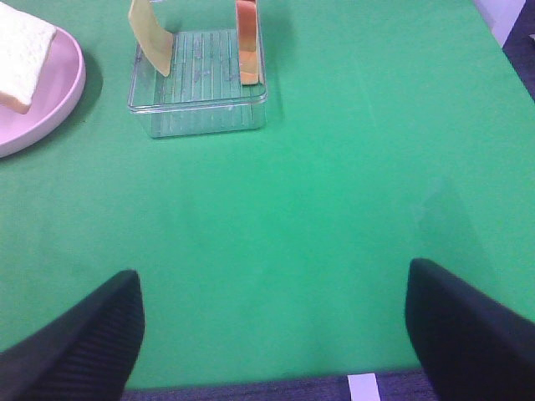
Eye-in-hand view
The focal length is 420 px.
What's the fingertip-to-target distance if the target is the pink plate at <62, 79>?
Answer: 44.9 centimeters
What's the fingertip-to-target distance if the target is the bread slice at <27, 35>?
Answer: 44.5 centimeters
